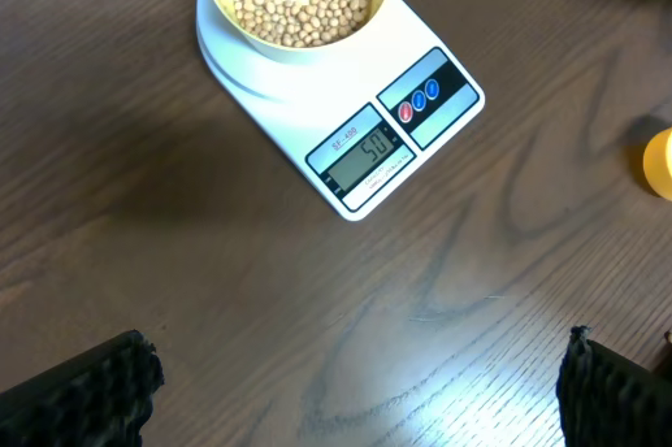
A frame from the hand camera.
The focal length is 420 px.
1. In a straight line, how far is the bowl located at (284, 52) from the fingertips in m? Use a full sentence.
The bowl located at (284, 52) lies roughly 0.22 meters from the fingertips.
2. Relative to where the hand is now, is the scale located at (385, 124) left or right? Use a full sentence.
The side of the gripper that the scale located at (385, 124) is on is the right.
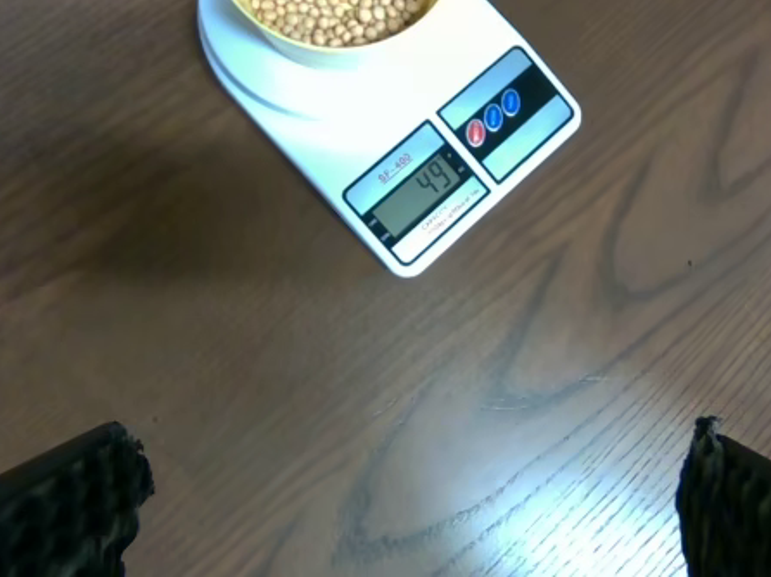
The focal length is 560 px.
3. In a straight line, how far is the scale located at (377, 128) from the fingertips in m? Use a full sentence.
The scale located at (377, 128) lies roughly 0.25 meters from the fingertips.
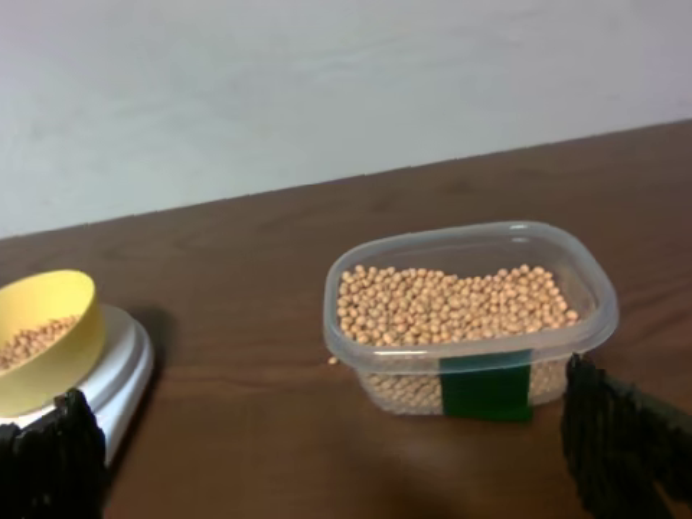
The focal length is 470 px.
4. In a straight line, how far is the tub located at (470, 316) from the fingertips in m? Use a full sentence.
The tub located at (470, 316) lies roughly 0.22 meters from the fingertips.
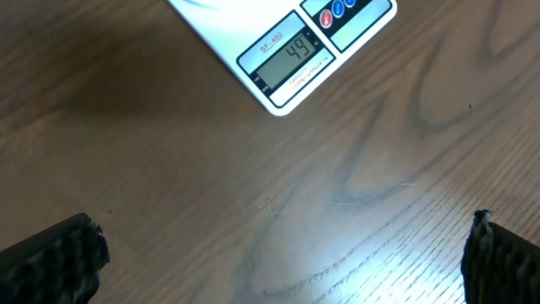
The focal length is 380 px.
5. In a straight line, how far is the scale located at (307, 27) from the fingertips in m? Use a full sentence.
The scale located at (307, 27) lies roughly 0.25 meters from the fingertips.
